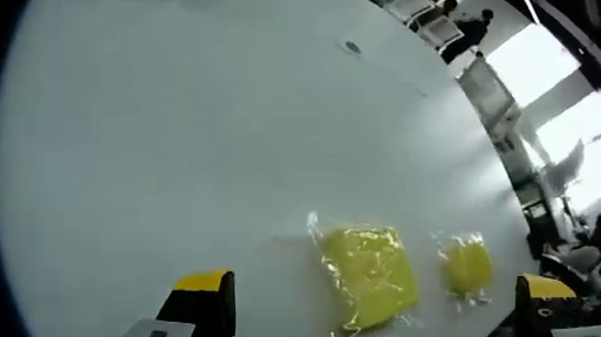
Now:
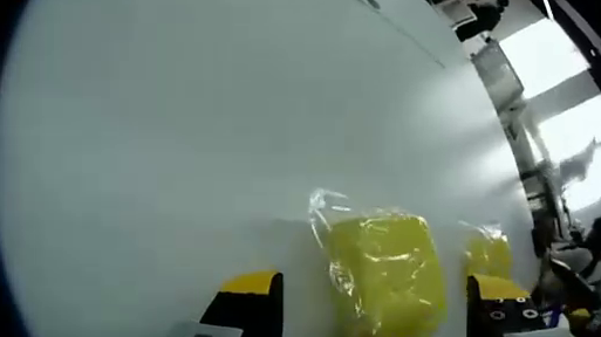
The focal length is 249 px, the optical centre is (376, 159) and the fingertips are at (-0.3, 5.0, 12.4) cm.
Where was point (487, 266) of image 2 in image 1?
[466, 267]
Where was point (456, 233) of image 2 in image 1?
[435, 241]
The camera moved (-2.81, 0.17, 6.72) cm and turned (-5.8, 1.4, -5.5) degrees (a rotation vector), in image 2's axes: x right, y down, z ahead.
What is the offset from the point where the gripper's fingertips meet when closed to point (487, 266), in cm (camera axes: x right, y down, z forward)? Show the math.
In image 1: (466, 267)
Lens distortion: too large to triangulate
Depth by eye ≈ 24.4 cm
Right of the camera ≈ 12.8 cm
Down from the camera ≈ 12.2 cm
Offset = (right, down, depth) − fingertips = (12.8, 12.2, 24.4) − (-0.3, 5.0, 12.4) = (13.1, 7.2, 12.0) cm
Is that point where the fingertips would close? no
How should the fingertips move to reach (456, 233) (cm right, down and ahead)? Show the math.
In image 1: (435, 241)
Lens distortion: small
Without the rotation = (435, 241) rotated by (5.8, -1.4, 5.5) degrees = (420, 218)
Shift in x = 420 − 456 = -36 px
Pixels from centre = 420 − 376 = 44 px
Depth = (focal length × move right − pixels from centre × move ahead) / shift = (249 × (-2.81) − 44 × 6.72) / (-36) = (-699.69 − 295.68) / (-36) = -995.37 / (-36) = 27.6 cm
Right of the camera ≈ 9.6 cm
Down from the camera ≈ 8.9 cm
Offset = (right, down, depth) − fingertips = (9.6, 8.9, 27.6) − (-0.3, 5.0, 12.4) = (9.9, 3.9, 15.2) cm
Is that point where the fingertips would close? no
